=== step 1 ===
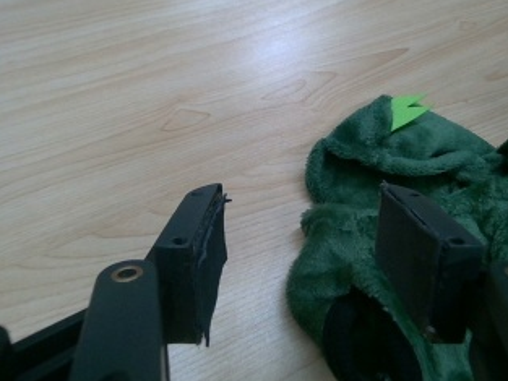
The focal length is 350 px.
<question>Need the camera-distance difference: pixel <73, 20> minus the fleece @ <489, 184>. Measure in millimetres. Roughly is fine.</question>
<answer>~92 millimetres</answer>
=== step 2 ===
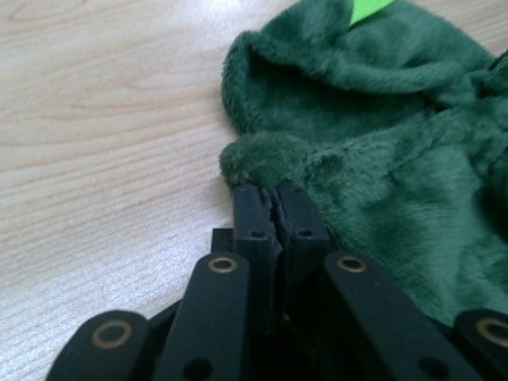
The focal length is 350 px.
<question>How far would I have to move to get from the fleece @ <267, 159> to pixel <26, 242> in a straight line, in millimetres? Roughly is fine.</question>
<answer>~79 millimetres</answer>
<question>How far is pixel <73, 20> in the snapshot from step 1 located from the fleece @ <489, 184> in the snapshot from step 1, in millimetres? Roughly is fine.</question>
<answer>~297 millimetres</answer>
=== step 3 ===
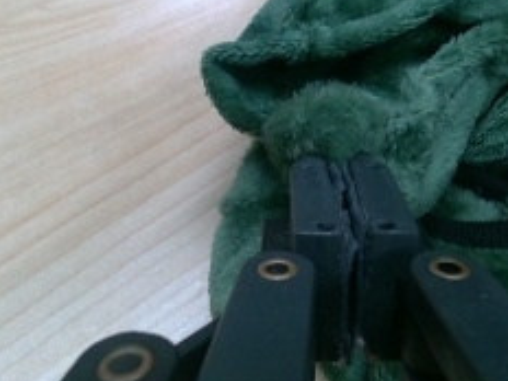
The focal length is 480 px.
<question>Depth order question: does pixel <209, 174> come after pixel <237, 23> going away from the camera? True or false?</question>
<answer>False</answer>
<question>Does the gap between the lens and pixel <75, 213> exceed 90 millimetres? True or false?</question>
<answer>True</answer>
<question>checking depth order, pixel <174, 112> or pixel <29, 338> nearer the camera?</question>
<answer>Pixel <29, 338></answer>
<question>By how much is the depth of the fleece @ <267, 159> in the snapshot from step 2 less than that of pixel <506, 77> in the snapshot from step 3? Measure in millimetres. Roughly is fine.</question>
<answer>50 millimetres</answer>
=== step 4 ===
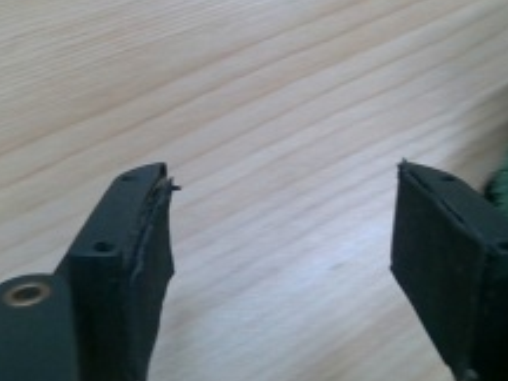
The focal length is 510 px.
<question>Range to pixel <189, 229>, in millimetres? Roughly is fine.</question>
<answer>~151 millimetres</answer>
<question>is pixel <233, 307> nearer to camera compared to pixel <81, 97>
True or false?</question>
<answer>True</answer>
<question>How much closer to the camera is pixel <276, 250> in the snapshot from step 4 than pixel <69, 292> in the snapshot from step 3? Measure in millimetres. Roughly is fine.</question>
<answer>29 millimetres</answer>
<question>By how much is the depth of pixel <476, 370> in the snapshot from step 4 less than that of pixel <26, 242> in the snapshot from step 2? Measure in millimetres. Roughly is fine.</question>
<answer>25 millimetres</answer>
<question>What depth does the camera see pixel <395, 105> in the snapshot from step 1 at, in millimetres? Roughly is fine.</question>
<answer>~208 millimetres</answer>
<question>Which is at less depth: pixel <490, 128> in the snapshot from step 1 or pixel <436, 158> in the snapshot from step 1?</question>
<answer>Pixel <436, 158> in the snapshot from step 1</answer>
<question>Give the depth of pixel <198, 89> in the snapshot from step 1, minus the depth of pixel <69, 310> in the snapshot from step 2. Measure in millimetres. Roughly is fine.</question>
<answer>137 millimetres</answer>
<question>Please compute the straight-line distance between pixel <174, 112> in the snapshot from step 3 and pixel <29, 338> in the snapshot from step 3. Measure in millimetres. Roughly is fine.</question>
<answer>~106 millimetres</answer>
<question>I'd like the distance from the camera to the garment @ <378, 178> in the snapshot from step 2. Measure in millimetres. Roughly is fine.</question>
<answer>~101 millimetres</answer>
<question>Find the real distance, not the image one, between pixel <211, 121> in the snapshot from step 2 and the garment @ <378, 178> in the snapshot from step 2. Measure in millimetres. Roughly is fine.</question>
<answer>~65 millimetres</answer>
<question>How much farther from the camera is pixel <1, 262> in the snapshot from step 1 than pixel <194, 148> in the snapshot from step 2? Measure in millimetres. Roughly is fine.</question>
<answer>42 millimetres</answer>
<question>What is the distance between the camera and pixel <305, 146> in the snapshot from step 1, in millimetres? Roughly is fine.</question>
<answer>~216 millimetres</answer>
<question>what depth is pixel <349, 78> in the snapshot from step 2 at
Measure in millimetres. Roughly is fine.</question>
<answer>~125 millimetres</answer>
